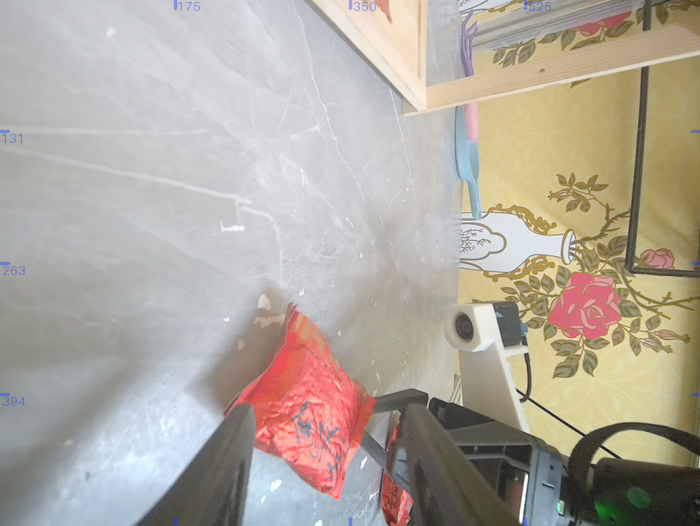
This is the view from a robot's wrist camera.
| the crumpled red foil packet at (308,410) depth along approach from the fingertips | 3cm |
